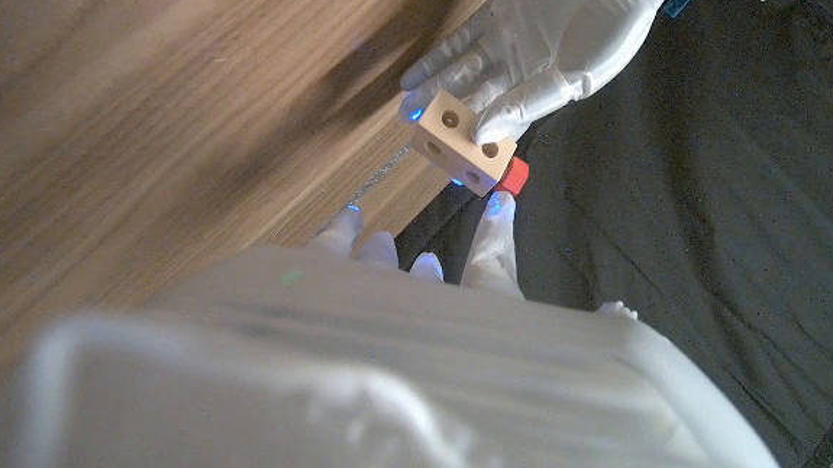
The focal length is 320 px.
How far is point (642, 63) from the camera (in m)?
0.758
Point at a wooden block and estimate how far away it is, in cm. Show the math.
Pixel: (475, 163)
Edge pixels: (423, 115), (503, 172)
Size in the image = √((503 − 423)² + (172 − 115)²) = 98 px
True size ≈ 6.7 cm
Distance from the camera = focal length × true size ÷ size in the image = 320 × 6.7 ÷ 98 = 21.9 cm
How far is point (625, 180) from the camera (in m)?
0.688
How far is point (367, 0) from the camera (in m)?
0.213
